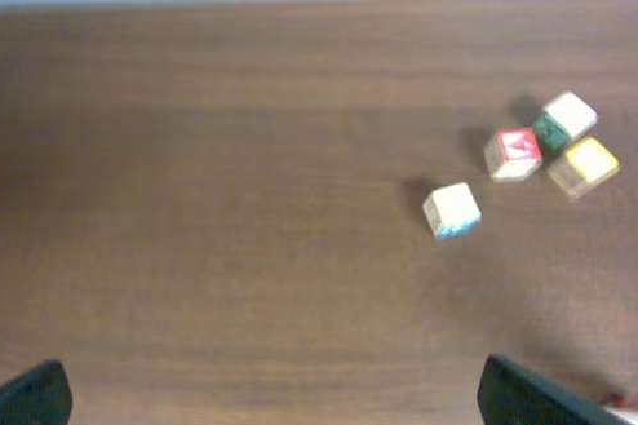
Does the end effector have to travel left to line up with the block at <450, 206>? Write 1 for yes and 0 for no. 0
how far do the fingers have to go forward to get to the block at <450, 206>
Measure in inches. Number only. 9
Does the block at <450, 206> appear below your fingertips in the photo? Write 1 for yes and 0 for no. 0
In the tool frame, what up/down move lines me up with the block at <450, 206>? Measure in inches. 2 down
